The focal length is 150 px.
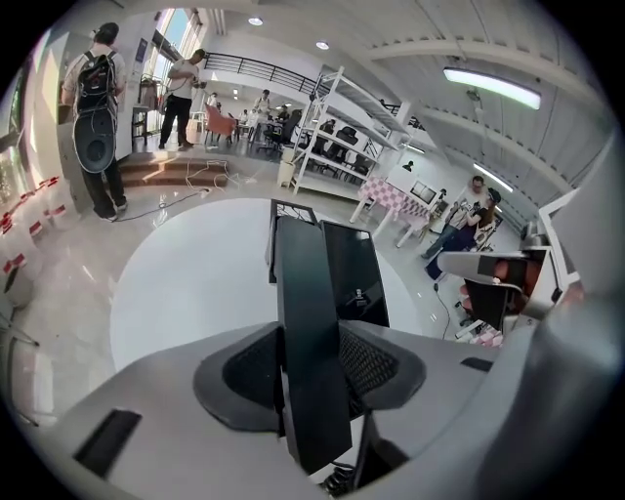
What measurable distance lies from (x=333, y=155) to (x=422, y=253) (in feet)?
9.142

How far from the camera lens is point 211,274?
18.0 centimetres

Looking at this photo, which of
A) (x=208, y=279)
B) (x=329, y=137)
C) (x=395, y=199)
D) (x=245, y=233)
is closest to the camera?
(x=208, y=279)

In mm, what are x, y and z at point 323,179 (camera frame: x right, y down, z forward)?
(304, -1514, 2851)

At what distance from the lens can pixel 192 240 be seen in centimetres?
20.2

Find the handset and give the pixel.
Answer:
[305, 294]

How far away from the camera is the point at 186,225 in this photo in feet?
0.707

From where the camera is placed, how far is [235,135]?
326.5 cm

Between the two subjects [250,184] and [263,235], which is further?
[250,184]

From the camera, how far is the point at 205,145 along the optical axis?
214.8 centimetres

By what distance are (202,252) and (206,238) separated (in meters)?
0.031

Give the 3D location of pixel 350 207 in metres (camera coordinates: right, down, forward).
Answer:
(0.806, -0.881, 2.765)

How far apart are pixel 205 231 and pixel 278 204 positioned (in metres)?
0.182

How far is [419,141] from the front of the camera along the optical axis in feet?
11.972

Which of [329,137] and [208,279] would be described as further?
[329,137]

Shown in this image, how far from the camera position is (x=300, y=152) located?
2.258 meters

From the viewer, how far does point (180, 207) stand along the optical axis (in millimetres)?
1140

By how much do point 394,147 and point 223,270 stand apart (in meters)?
3.445
